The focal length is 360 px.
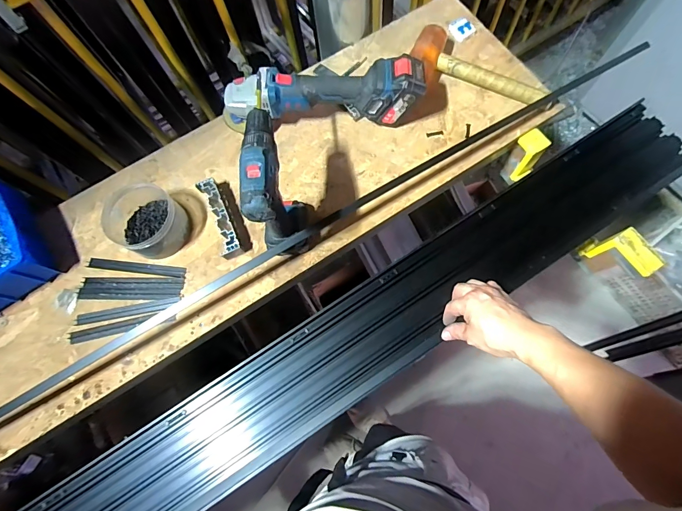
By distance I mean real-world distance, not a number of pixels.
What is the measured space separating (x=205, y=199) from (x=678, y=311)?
156.8cm

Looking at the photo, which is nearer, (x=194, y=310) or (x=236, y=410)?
(x=236, y=410)

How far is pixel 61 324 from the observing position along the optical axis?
0.643 metres

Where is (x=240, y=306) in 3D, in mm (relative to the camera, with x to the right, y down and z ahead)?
(-173, 87, 634)

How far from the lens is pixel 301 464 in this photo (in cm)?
137.5

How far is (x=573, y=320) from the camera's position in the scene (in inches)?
59.90

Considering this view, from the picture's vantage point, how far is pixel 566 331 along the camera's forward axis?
1529 mm

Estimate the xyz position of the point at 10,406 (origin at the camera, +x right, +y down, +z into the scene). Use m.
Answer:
(-0.494, 0.227, 0.563)

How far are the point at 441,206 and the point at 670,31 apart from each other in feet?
3.124

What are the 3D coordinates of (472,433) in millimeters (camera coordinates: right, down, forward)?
(504, 682, 1374)

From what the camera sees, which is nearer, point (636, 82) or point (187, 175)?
point (187, 175)

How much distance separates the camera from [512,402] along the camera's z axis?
1.360 metres

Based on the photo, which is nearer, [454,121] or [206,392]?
[206,392]

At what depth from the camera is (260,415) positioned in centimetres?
57.0

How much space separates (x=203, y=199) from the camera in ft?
2.251

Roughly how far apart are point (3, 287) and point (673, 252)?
2008 millimetres

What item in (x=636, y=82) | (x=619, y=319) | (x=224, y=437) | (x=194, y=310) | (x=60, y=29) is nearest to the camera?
(x=224, y=437)

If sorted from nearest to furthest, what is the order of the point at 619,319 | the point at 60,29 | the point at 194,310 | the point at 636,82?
1. the point at 194,310
2. the point at 60,29
3. the point at 636,82
4. the point at 619,319

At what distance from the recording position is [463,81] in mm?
731

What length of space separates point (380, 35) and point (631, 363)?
1.561 metres

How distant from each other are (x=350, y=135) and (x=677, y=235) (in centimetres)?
148.2

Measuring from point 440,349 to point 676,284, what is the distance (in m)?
0.984

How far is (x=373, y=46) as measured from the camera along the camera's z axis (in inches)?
30.95
